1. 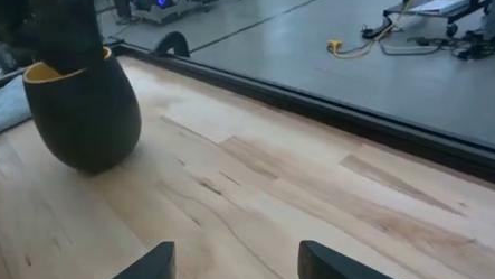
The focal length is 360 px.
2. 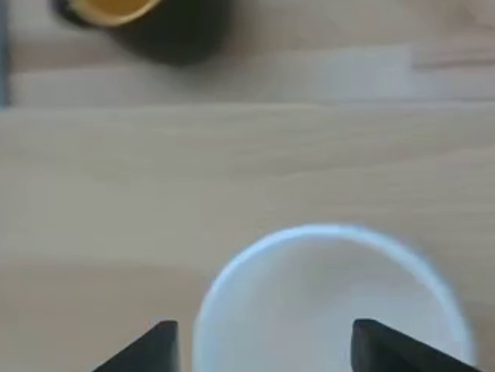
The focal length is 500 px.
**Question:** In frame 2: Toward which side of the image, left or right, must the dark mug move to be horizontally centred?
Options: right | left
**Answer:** right

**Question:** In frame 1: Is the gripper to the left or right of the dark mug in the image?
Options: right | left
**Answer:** right

